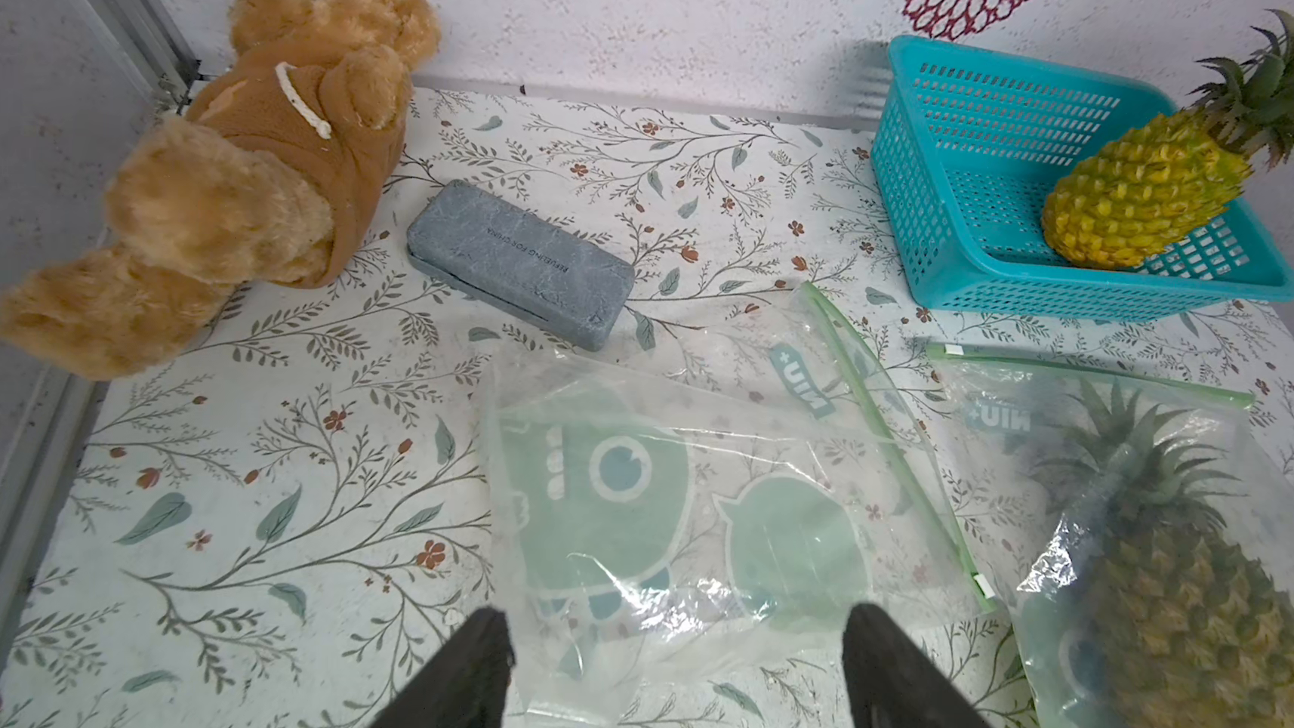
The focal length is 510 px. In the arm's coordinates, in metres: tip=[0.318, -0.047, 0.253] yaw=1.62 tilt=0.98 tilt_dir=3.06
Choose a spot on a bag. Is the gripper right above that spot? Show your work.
Bag: at (702, 520)
Spot straight below the gripper: (610, 637)
Error right in the image ≈ 0.057 m
Error up in the image ≈ 0.066 m
Image right, in the arm's axes = (cos(yaw), sin(yaw)) = (cos(1.62), sin(1.62)) = (-0.049, 0.999)
Image up, in the arm's axes = (-sin(yaw), cos(yaw)) = (-0.999, -0.049)
Move = error right × image right + error up × image up = 0.057 × (-0.049, 0.999) + 0.066 × (-0.999, -0.049) = (-0.069, 0.054) m
Goal = tip + move = (0.318, -0.047) + (-0.069, 0.054) = (0.249, 0.007) m
Length of the move = √((-0.069)² + 0.054²) = 0.088 m
Lined up (within 0.02 m)? 0.088 ≥ 0.02, so no
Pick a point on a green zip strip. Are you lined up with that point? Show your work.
Green zip strip: at (823, 303)
Spot straight below the gripper: (610, 637)
Error right in the image ≈ 0.169 m
Error up in the image ≈ 0.246 m
Image right, in the arm's axes = (cos(yaw), sin(yaw)) = (cos(1.62), sin(1.62)) = (-0.049, 0.999)
Image up, in the arm's axes = (-sin(yaw), cos(yaw)) = (-0.999, -0.049)
Move = error right × image right + error up × image up = 0.169 × (-0.049, 0.999) + 0.246 × (-0.999, -0.049) = (-0.254, 0.157) m
Goal = tip + move = (0.318, -0.047) + (-0.254, 0.157) = (0.064, 0.110) m
Length of the move = √((-0.254)² + 0.157²) = 0.299 m
Lined up (within 0.02 m)? 0.299 ≥ 0.02, so no
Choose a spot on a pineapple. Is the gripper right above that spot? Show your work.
Pineapple: at (1230, 702)
Spot straight below the gripper: (610, 637)
Error right in the image ≈ 0.330 m
Error up in the image ≈ -0.028 m
Image right, in the arm's axes = (cos(yaw), sin(yaw)) = (cos(1.62), sin(1.62)) = (-0.049, 0.999)
Image up, in the arm's axes = (-sin(yaw), cos(yaw)) = (-0.999, -0.049)
Move = error right × image right + error up × image up = 0.330 × (-0.049, 0.999) + (-0.028) × (-0.999, -0.049) = (0.012, 0.331) m
Goal = tip + move = (0.318, -0.047) + (0.012, 0.331) = (0.330, 0.284) m
Length of the move = √(0.012² + 0.331²) = 0.331 m
Lined up (within 0.02 m)? 0.331 ≥ 0.02, so no
